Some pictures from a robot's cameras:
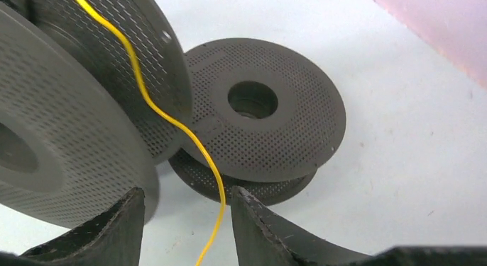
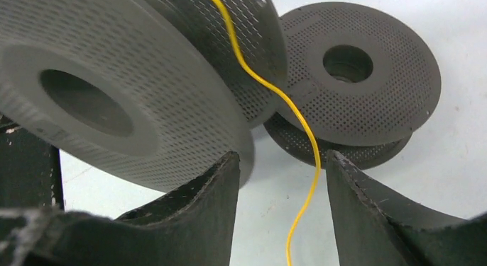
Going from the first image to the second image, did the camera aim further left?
yes

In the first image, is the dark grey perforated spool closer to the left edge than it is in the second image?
yes

